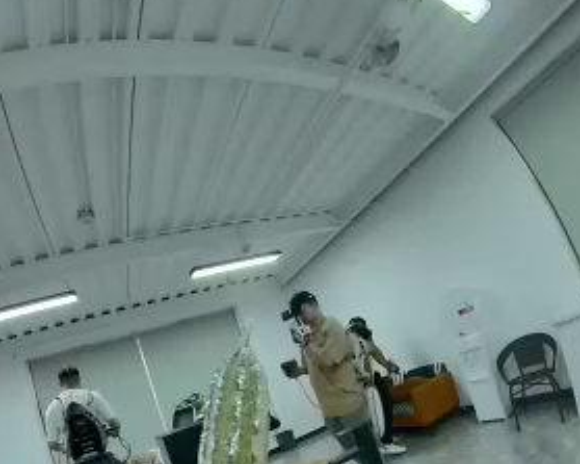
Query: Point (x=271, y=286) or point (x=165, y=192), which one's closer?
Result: Point (x=165, y=192)
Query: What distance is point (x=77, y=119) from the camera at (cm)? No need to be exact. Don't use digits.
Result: One hundred seventy-seven centimetres
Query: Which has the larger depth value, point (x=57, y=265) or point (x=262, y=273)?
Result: Point (x=262, y=273)
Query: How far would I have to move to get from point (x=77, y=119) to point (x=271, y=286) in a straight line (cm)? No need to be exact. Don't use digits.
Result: Four hundred fifty-eight centimetres
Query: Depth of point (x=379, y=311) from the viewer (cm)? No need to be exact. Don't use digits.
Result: Four hundred nineteen centimetres
